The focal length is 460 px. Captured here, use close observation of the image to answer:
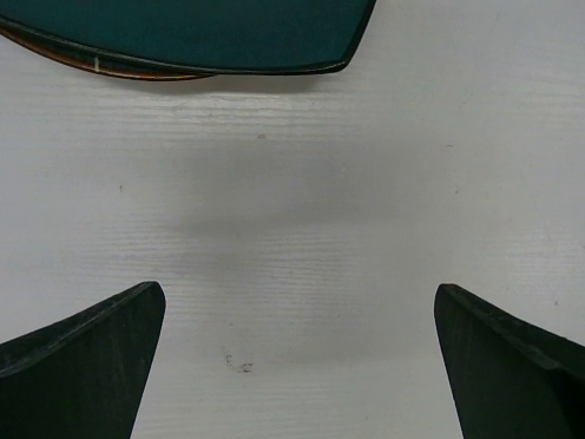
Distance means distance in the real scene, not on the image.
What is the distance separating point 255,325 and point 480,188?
14.8 cm

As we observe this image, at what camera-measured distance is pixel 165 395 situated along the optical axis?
259mm

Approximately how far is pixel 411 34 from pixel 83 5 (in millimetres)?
151

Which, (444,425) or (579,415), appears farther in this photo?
(444,425)

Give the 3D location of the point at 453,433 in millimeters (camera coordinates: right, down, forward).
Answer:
(104, 138, 285)

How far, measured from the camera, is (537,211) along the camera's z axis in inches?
10.32

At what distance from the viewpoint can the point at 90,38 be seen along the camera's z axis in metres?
0.182

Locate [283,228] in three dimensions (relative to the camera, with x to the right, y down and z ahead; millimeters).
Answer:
(-4, 5, 248)

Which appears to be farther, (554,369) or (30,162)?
(30,162)

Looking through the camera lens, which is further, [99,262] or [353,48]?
[99,262]

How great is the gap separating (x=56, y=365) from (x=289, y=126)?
172mm

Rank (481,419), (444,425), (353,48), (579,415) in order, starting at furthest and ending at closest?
(444,425) > (353,48) > (481,419) > (579,415)

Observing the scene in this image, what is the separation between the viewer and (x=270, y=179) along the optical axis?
0.243m

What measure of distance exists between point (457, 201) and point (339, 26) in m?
0.122

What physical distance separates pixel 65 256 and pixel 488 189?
0.230 m

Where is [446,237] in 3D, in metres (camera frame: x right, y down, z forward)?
(0.088, 0.011, 0.259)

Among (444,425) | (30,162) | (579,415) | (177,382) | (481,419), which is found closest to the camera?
(579,415)

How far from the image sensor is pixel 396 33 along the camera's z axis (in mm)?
236

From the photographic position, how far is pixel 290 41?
18.5 centimetres

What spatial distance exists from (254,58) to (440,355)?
0.657 feet

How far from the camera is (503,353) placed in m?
0.093

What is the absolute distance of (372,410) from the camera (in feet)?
0.902

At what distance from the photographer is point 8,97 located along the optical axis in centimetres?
22.2
